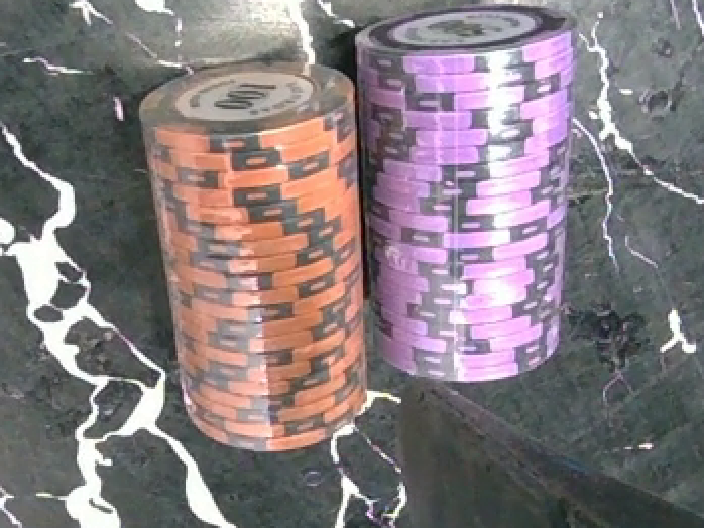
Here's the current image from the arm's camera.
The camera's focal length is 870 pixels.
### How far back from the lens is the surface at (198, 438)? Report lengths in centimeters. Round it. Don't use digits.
Twenty-two centimetres.

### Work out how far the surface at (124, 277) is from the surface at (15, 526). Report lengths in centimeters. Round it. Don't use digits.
Eight centimetres.

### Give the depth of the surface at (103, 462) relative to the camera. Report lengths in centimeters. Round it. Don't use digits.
Twenty-one centimetres.

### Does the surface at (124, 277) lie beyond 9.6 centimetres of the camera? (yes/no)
Yes.

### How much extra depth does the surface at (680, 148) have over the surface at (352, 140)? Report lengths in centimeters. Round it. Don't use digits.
Six centimetres.

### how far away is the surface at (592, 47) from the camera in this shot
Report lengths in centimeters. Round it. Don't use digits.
Twenty centimetres.

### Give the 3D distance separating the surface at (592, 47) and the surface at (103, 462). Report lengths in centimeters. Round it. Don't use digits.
Fifteen centimetres.

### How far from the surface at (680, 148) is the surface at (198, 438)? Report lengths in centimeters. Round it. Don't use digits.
Fourteen centimetres.

